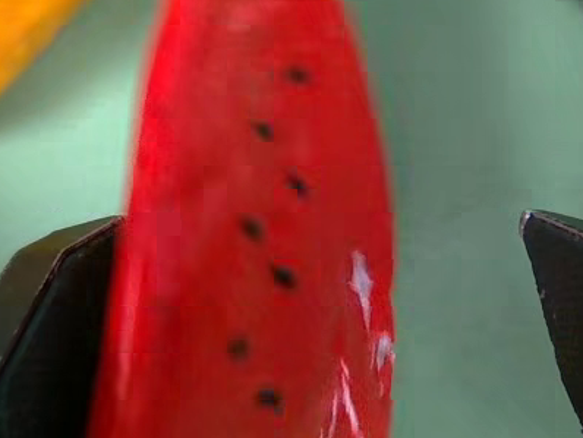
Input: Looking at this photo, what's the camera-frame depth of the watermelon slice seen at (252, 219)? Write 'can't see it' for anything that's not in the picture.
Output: 3.0in.
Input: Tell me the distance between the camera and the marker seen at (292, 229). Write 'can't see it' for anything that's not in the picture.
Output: can't see it
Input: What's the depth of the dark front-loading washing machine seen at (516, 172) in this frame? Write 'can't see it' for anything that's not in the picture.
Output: can't see it
